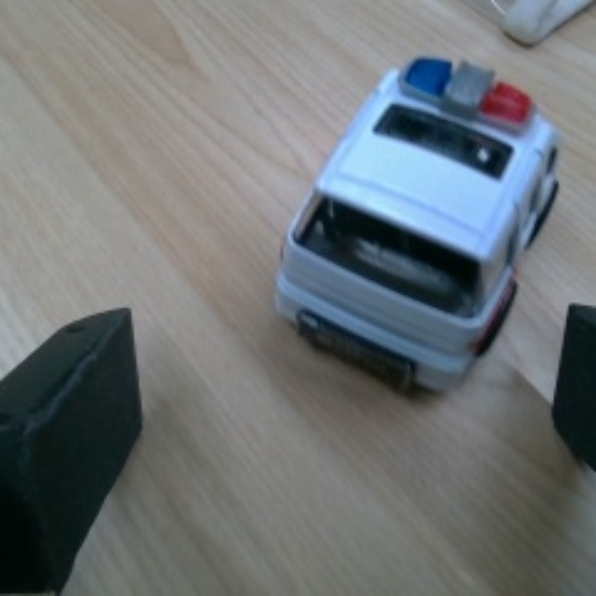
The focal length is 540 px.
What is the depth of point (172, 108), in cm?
14.1
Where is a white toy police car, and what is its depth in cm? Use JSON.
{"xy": [413, 229], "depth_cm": 7.8}
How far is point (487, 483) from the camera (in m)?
0.096
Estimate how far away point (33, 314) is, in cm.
11.1
